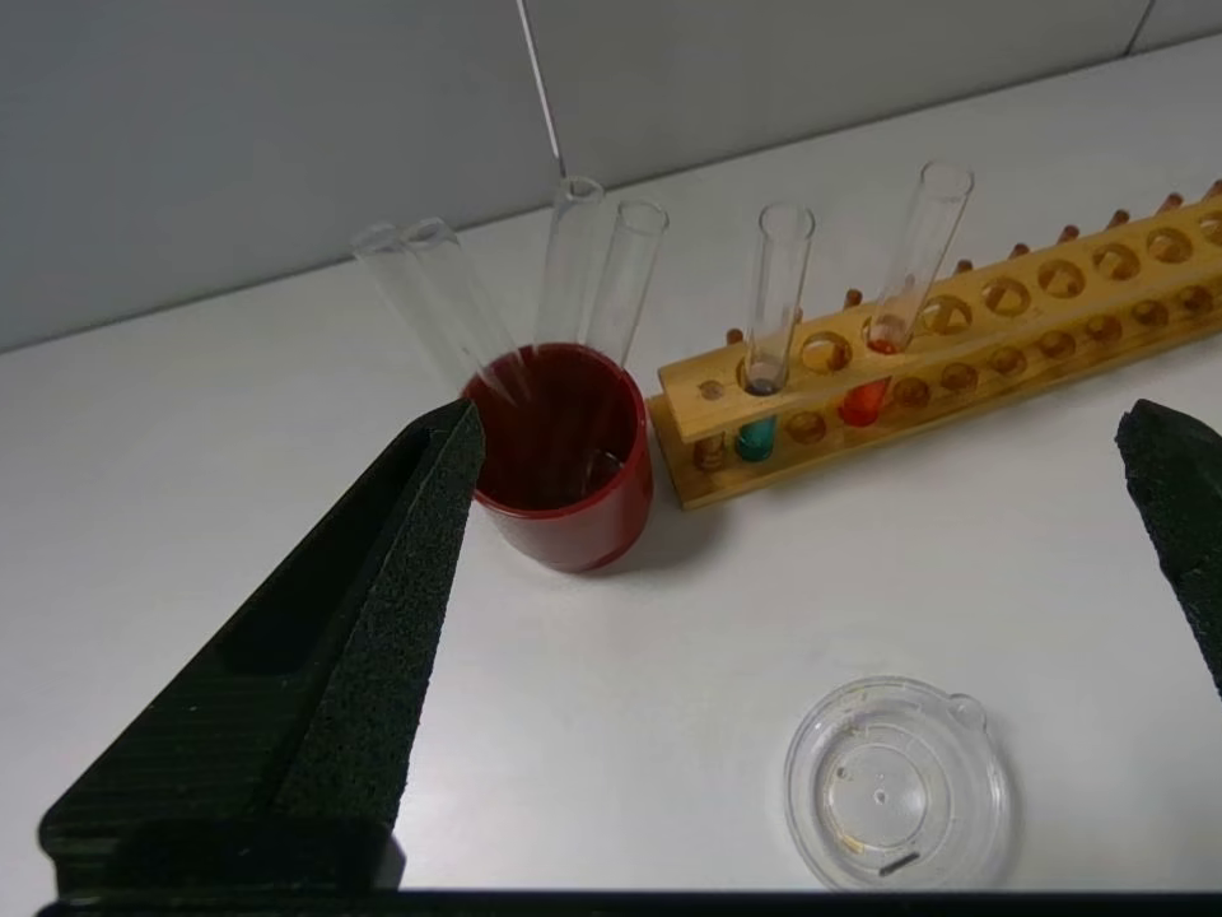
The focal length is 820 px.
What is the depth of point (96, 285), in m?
0.442
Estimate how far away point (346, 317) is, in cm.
46.9
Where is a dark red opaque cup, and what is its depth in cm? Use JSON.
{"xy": [581, 415], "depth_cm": 37.2}
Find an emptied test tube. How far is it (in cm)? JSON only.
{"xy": [942, 192], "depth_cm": 28.1}
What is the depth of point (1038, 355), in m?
0.444
